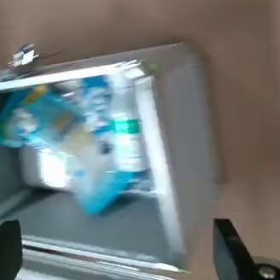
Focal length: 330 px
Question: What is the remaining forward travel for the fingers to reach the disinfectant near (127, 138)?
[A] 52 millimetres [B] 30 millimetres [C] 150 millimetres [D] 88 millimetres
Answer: [C]

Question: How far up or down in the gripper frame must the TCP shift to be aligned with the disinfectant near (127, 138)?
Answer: 8 millimetres up

